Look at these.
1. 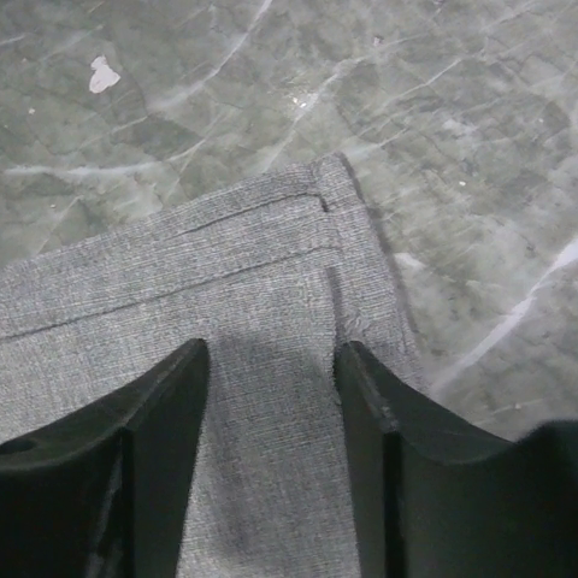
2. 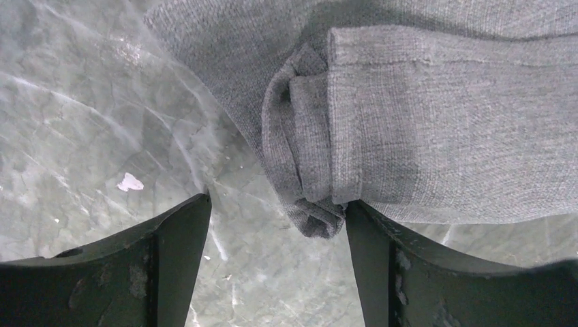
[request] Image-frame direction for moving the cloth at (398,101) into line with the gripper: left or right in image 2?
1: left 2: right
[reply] 1: left
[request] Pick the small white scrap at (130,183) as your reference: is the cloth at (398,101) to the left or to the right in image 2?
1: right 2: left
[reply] 1: right
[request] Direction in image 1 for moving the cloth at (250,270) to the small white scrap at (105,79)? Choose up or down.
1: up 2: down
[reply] 1: up
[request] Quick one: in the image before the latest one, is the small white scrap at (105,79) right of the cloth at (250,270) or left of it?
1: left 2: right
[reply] 1: left
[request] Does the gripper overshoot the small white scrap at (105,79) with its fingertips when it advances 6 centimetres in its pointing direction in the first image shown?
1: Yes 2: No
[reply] 2: No
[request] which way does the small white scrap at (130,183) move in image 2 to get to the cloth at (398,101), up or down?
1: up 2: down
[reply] 1: up
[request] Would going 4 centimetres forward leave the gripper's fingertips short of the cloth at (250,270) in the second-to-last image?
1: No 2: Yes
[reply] 1: No
